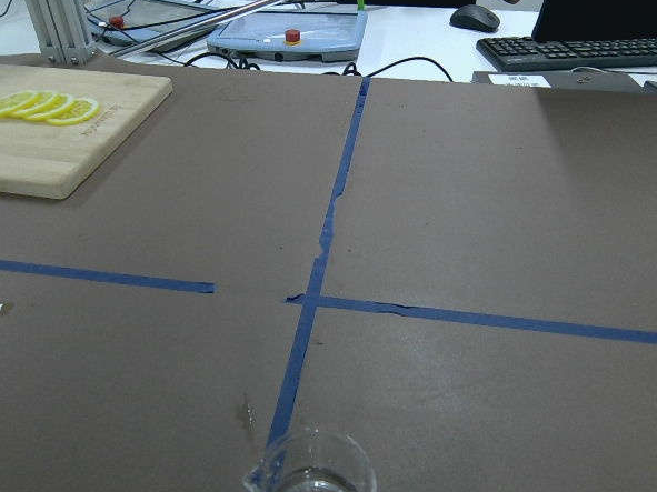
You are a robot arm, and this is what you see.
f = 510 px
The distance from the camera to the spot at pixel (72, 308) is 14 inches.
The spot at pixel (479, 490) lies at a distance from the spot at pixel (72, 308) of about 11 inches.
From the look of it, the spot at pixel (437, 77) is 36 inches from the camera.
